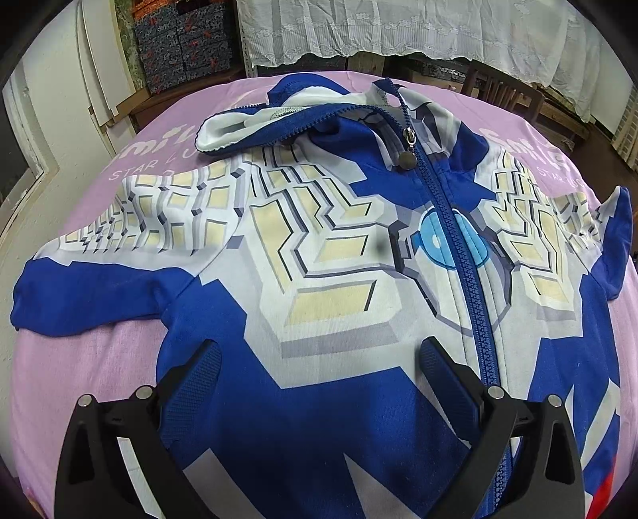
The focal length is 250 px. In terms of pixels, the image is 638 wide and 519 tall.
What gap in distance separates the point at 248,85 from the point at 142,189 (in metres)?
0.378

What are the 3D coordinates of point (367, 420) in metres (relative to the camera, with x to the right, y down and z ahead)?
(0.021, 0.066, 0.093)

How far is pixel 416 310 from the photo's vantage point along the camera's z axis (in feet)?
0.397

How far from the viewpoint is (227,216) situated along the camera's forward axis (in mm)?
156

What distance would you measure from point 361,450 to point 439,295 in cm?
9.0

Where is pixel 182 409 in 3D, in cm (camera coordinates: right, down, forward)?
(-4.7, 4.8, 6.5)

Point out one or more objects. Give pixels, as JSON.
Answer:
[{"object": "pink cloth", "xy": [92, 359]}]

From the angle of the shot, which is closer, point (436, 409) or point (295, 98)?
point (436, 409)

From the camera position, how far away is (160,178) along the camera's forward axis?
0.562ft

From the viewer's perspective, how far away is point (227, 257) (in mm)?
138

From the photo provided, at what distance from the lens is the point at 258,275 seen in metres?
0.133

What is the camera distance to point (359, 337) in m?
0.115

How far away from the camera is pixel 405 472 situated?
77 millimetres

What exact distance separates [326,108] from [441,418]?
22.0 centimetres

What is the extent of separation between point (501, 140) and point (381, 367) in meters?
0.401

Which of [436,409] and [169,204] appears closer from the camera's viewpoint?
[436,409]

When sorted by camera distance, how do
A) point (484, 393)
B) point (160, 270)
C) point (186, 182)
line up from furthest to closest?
point (186, 182) > point (160, 270) > point (484, 393)

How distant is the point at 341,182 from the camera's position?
6.94 inches
